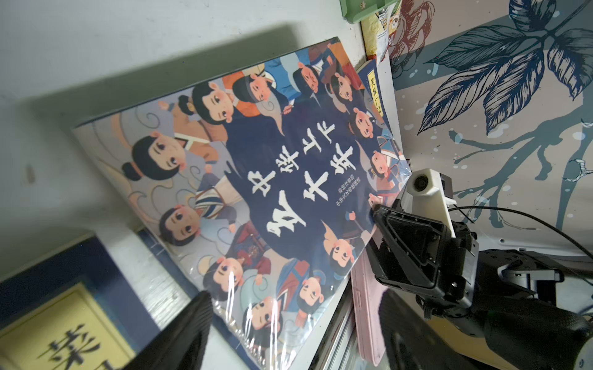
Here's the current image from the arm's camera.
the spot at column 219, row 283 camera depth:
12.0 centimetres
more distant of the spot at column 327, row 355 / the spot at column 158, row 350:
the spot at column 327, row 355
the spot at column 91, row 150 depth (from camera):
9.8 centimetres
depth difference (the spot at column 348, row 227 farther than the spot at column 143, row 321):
7.1 centimetres
